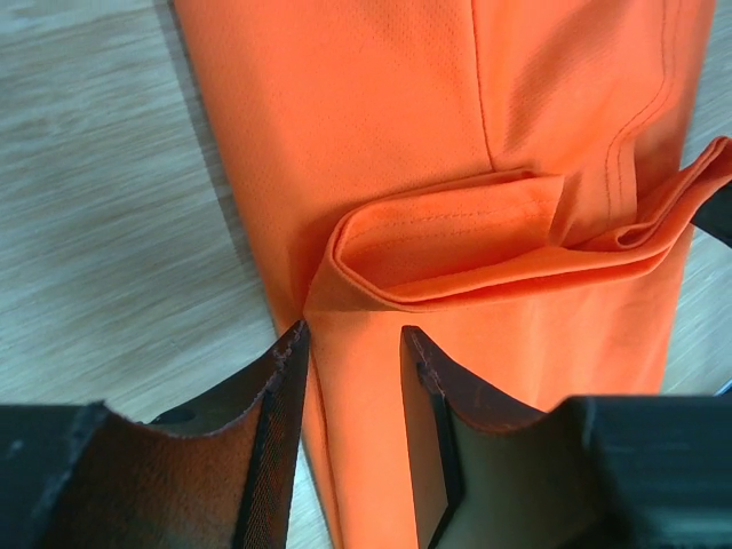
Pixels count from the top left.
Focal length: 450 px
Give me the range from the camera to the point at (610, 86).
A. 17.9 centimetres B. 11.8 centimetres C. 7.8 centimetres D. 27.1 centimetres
A. 17.9 centimetres
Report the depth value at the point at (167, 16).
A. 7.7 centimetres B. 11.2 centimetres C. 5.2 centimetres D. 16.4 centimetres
B. 11.2 centimetres
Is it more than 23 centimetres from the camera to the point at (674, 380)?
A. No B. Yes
B. Yes
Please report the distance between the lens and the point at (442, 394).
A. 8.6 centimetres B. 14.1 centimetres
A. 8.6 centimetres
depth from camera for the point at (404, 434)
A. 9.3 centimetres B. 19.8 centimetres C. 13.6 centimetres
B. 19.8 centimetres
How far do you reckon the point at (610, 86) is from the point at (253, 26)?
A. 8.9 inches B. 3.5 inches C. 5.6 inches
C. 5.6 inches
